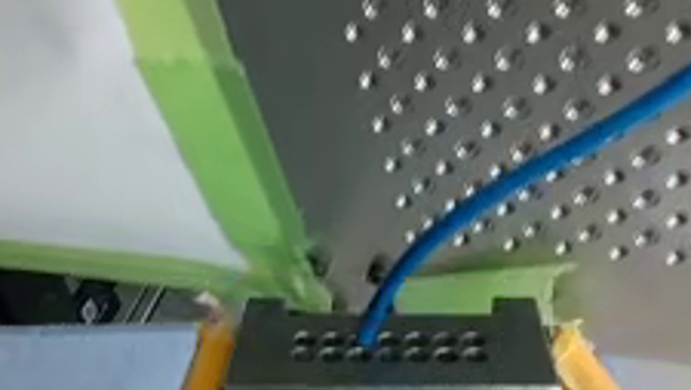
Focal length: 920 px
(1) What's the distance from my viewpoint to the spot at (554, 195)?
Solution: I'd estimate 32.9cm.
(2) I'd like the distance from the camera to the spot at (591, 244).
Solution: Somewhere near 34.2cm.
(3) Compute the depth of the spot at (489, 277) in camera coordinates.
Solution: Around 37.2cm.
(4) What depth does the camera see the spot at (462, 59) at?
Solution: 30.0cm or so.
